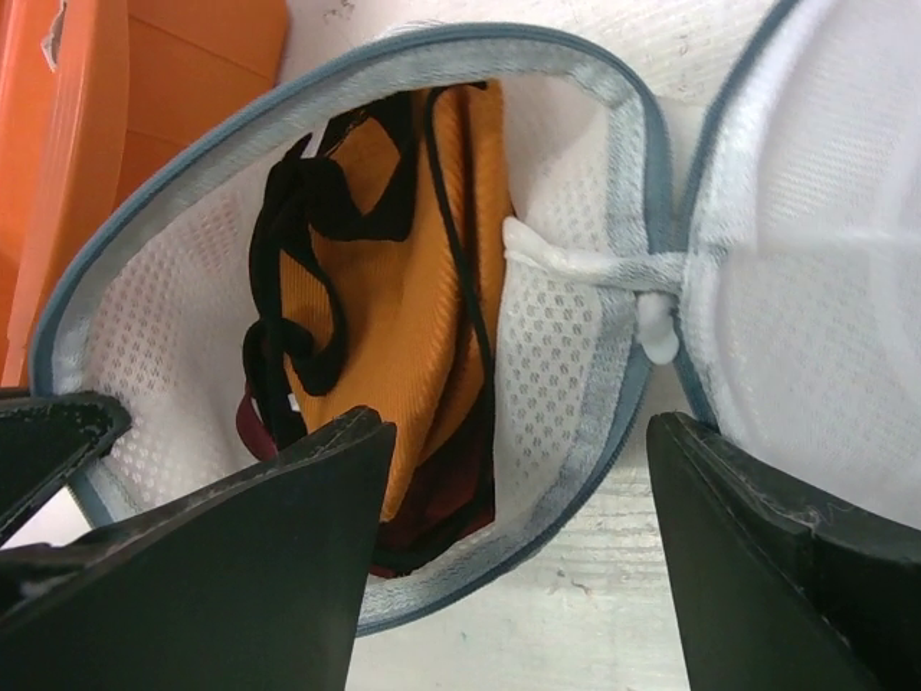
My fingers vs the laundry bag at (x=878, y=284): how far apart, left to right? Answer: Best guess: 4 in right.
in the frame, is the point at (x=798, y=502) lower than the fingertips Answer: Yes.
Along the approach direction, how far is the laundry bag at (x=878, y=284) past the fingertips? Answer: It's 2 in.
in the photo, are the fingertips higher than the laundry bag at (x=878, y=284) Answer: No.
